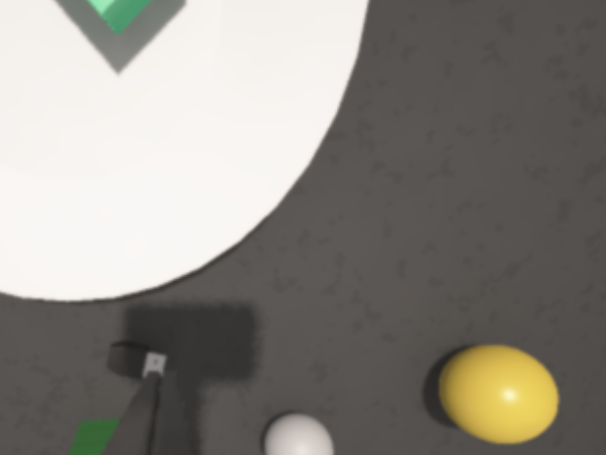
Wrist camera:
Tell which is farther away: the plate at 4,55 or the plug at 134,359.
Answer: The plug sits farther back.
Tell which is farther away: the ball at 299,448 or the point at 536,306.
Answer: The point at 536,306 sits farther back.
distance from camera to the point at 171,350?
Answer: Somewhere near 19.8 centimeters.
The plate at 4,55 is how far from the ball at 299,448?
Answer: About 20.4 centimeters apart.
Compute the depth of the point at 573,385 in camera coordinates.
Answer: The point at 573,385 sits about 25.6 centimeters away.
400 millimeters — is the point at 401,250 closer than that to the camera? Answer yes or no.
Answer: yes
